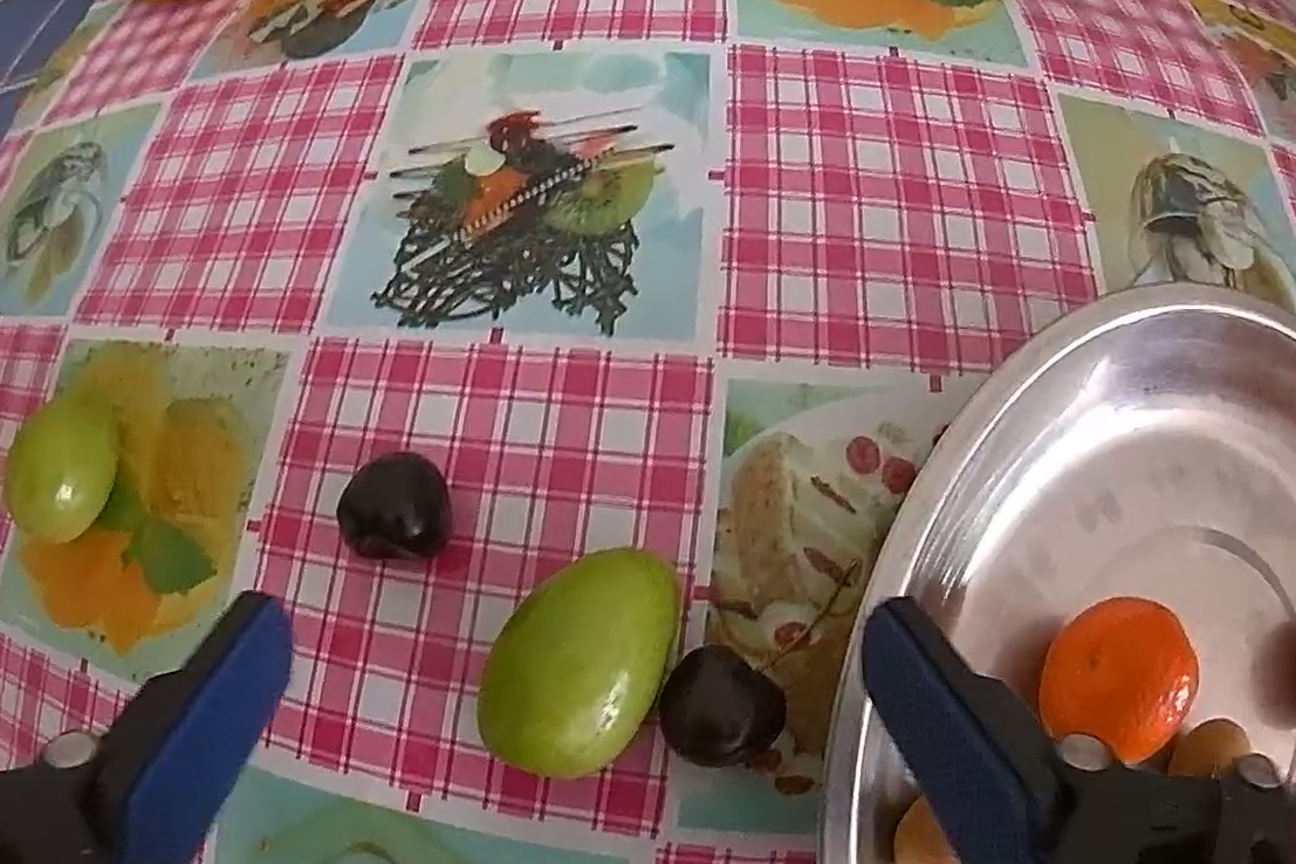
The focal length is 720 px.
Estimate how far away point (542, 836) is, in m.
0.148
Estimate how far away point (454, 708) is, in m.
0.164
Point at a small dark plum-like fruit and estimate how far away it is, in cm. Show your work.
Pixel: (397, 508)
Endpoints: (393, 453), (393, 557)
Size in the image = 557 - 453 = 104 px
True size ≈ 2.5 cm
Depth = focal length × true size / size in the image = 720 × 2.5 / 104 = 17.3 cm
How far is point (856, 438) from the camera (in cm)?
17.3
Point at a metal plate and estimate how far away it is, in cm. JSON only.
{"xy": [1178, 445], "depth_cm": 15.1}
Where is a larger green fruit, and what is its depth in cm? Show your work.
Pixel: (573, 672)
Endpoints: (504, 626), (657, 692)
Size in the image = √((657 - 504)² + (692 - 626)²) = 167 px
True size ≈ 3.4 cm
Depth = focal length × true size / size in the image = 720 × 3.4 / 167 = 14.7 cm
